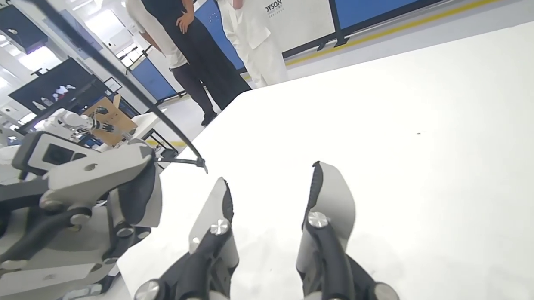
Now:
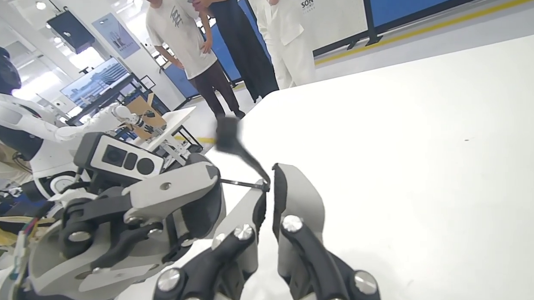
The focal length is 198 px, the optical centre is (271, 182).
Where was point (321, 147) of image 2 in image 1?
[292, 145]
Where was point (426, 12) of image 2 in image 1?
[386, 15]
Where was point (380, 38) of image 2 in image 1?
[347, 40]
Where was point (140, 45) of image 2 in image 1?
[102, 45]
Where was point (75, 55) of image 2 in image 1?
[24, 55]
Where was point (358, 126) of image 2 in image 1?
[326, 122]
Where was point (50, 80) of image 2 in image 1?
out of view
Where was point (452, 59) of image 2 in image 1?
[409, 56]
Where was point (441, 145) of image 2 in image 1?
[402, 138]
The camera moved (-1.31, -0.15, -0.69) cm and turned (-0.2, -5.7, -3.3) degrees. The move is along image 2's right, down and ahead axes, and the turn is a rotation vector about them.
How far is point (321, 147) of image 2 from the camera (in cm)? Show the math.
In image 1: (292, 145)
Lens distortion: small
With the camera's turn undone = (292, 145) rotated by (0.2, 5.7, 3.3) degrees = (314, 146)
Shift in x = 314 - 321 = -7 px, too small to triangulate
Depth: about 34.2 cm
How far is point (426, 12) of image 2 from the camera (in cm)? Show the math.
In image 1: (386, 15)
Lens distortion: small
With the camera's turn undone = (386, 15) rotated by (0.2, 5.7, 3.3) degrees = (425, 10)
Shift in y = 10 - 12 = -2 px, too small to triangulate
Depth: about 166.2 cm
